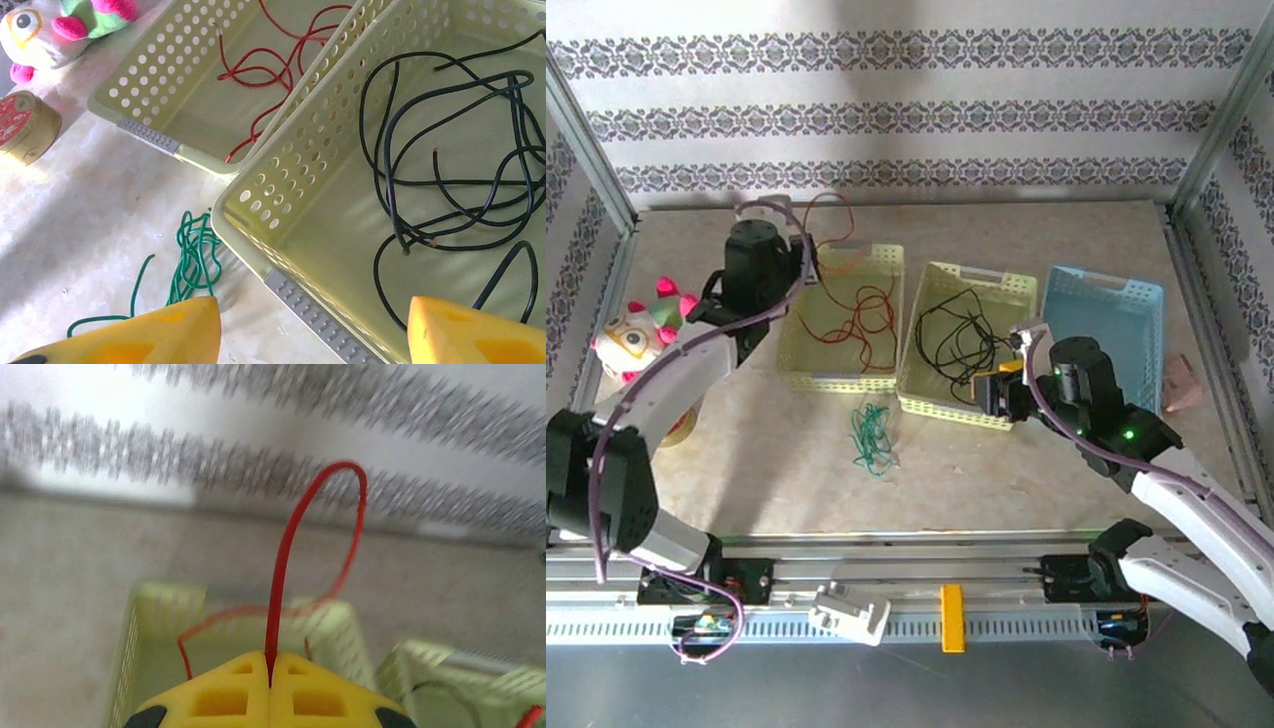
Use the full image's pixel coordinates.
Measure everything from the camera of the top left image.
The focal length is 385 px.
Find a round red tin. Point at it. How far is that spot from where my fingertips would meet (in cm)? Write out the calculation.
Where the fingertips would meet: at (314, 316), depth ≈ 9.3 cm
Round red tin: at (25, 123), depth ≈ 45.4 cm
Ahead = object depth - fingertip depth = 45.4 - 9.3 = 36.1 cm
Right of the fingertips ≈ -34.5 cm
Down from the fingertips ≈ -9.2 cm
Total distance = √(ahead² + right² + down²) = √(36.1² + (-34.5)² + (-9.2)²) = 50.8 cm
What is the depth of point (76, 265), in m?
0.371
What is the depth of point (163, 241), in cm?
35.2
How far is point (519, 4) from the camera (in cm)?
30.2
